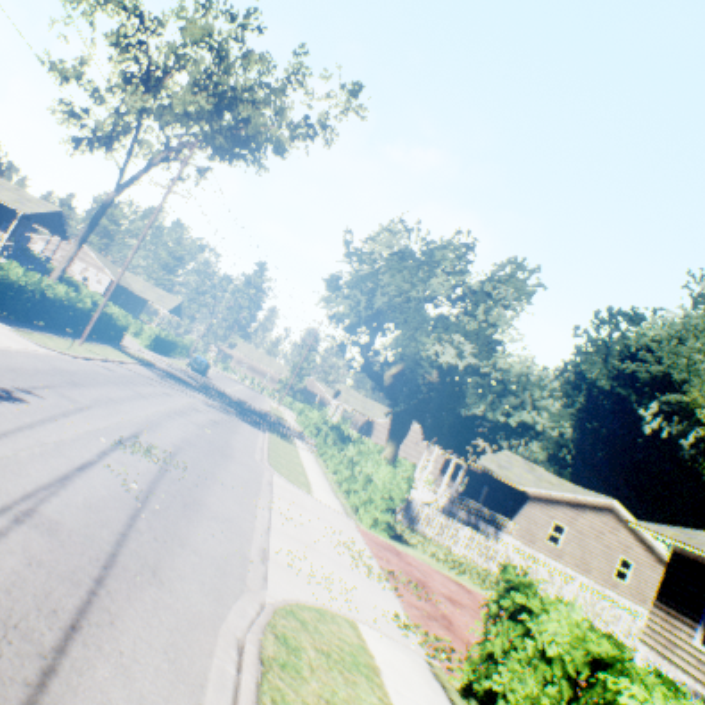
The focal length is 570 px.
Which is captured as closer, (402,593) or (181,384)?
(402,593)

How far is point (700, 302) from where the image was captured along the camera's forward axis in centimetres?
6219

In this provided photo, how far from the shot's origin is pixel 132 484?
1103 centimetres

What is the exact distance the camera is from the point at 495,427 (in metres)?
28.3

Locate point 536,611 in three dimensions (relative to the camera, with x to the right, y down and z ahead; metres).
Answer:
(2.57, 3.67, 9.54)

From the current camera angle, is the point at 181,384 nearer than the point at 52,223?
Yes

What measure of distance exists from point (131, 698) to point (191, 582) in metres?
3.04

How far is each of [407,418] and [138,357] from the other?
18448 mm

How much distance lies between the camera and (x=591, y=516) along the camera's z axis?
45.6 metres

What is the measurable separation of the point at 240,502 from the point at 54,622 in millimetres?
8922

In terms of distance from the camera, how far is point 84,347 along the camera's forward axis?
26.9 m

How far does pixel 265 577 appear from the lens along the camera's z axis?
10355mm

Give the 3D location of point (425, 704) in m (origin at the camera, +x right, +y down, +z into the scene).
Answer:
(0.90, 4.76, 8.98)

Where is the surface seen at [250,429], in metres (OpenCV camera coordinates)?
(-5.92, 4.18, 32.76)

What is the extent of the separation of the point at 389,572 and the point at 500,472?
30.2 metres

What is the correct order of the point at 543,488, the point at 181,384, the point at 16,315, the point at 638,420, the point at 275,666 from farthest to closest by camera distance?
the point at 638,420, the point at 543,488, the point at 181,384, the point at 16,315, the point at 275,666

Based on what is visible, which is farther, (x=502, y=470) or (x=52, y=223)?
(x=52, y=223)

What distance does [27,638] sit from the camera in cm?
520

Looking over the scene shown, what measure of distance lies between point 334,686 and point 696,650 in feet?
53.5

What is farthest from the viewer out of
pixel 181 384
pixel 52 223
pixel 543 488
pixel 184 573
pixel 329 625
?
pixel 52 223

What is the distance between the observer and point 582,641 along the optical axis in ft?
27.7

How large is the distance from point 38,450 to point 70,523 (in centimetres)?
261

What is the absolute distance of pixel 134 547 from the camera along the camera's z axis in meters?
8.37
